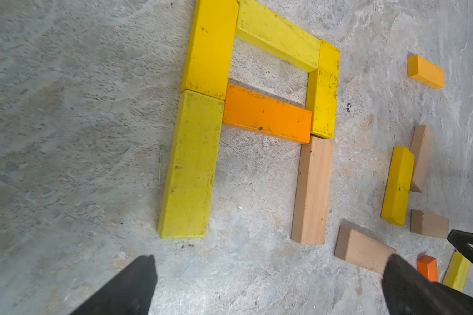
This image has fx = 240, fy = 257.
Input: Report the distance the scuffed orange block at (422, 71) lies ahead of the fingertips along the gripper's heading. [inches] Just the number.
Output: 11.1
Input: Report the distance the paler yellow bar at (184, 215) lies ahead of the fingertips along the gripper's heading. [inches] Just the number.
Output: 1.8
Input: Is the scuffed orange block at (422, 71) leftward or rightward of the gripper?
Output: right
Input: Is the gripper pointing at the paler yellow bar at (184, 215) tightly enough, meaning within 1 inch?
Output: no
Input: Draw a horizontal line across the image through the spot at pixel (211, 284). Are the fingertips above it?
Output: yes
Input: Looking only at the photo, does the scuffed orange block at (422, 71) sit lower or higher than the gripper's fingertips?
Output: higher
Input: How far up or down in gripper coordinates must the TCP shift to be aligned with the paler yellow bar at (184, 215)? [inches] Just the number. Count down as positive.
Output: 0.9
